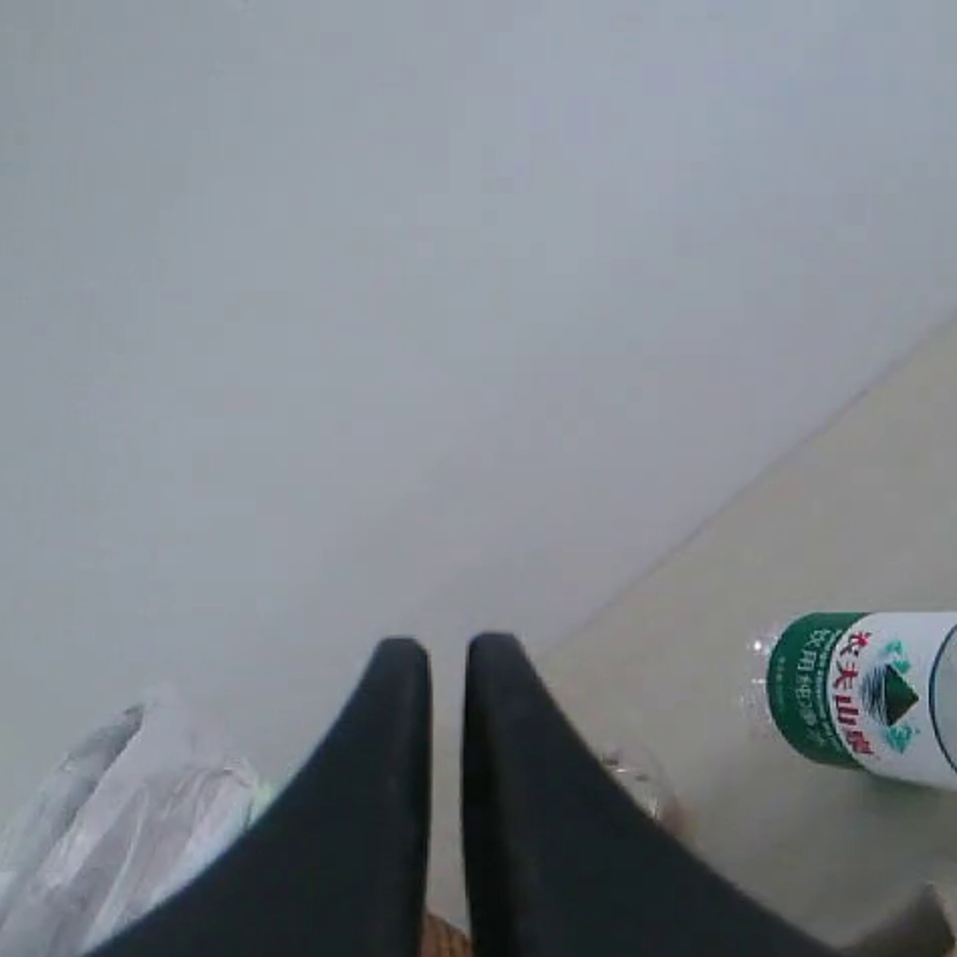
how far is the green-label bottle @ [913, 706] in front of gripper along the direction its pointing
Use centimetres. Around 19.0 centimetres
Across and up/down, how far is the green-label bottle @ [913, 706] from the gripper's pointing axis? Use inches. Right by 6.5 inches, down by 5.3 inches
